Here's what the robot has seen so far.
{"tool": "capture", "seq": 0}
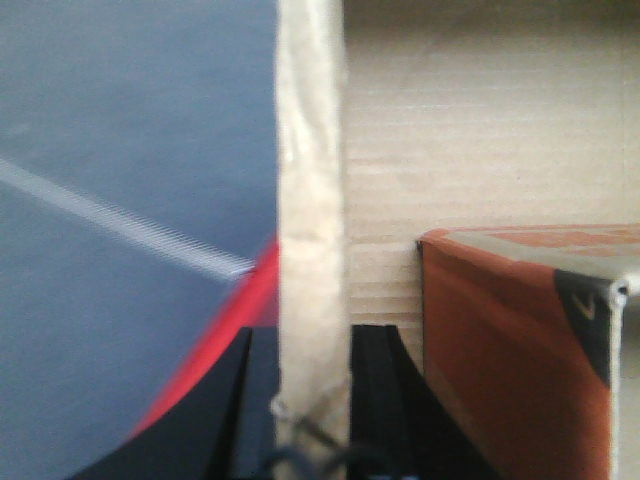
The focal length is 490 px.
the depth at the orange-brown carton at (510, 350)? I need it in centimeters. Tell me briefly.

Depth: 13.5 cm.

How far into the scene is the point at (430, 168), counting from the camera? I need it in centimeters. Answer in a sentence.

It's 25.5 cm away.

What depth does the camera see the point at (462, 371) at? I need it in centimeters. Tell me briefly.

18.6 cm.

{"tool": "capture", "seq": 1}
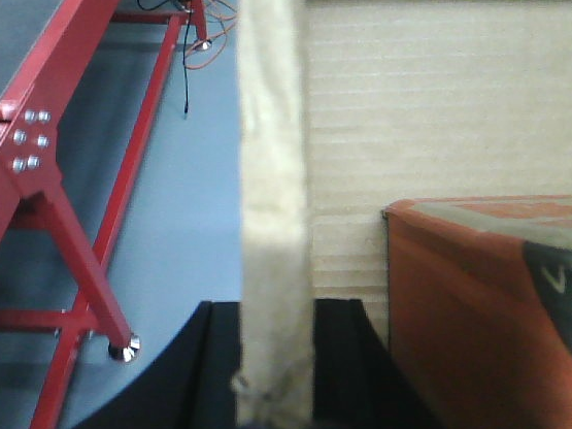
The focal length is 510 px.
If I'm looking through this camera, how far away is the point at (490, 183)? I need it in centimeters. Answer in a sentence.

I'd say 25.4 cm.

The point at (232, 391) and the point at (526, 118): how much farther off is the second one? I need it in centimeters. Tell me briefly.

Roughly 17.0 cm.

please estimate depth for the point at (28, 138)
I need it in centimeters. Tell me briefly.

71.9 cm or so.

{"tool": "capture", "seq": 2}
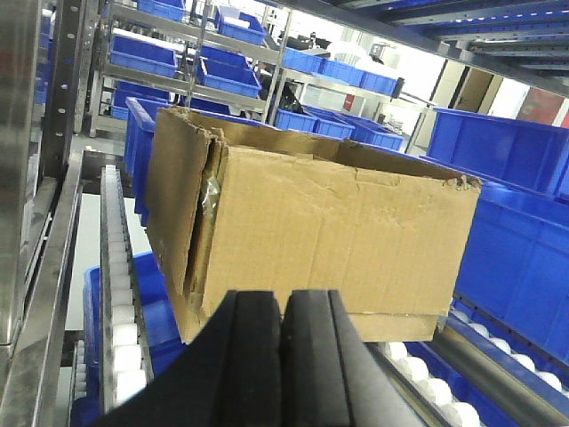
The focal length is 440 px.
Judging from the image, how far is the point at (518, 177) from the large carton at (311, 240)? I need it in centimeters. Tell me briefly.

About 76.3 cm apart.

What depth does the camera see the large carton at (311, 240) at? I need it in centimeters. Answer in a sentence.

It's roughly 42.6 cm from the lens.

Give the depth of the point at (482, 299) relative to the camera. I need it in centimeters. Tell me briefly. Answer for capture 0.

Around 15.4 cm.

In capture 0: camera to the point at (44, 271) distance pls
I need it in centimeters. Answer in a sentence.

I'd estimate 52.5 cm.

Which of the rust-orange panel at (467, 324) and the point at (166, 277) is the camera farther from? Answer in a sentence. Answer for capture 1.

The point at (166, 277) is further.

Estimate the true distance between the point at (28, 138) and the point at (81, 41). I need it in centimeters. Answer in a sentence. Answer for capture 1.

That's roughly 23.2 cm.

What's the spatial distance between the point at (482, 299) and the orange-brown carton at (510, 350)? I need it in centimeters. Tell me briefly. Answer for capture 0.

~2.2 cm

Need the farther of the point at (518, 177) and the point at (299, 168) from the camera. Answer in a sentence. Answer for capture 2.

My answer is the point at (518, 177).

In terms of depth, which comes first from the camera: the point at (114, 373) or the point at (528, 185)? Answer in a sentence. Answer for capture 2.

I'd say the point at (114, 373).

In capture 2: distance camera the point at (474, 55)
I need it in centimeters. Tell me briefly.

Somewhere near 111.5 cm.

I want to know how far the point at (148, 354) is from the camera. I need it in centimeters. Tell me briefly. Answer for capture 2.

Estimated at 42.8 cm.

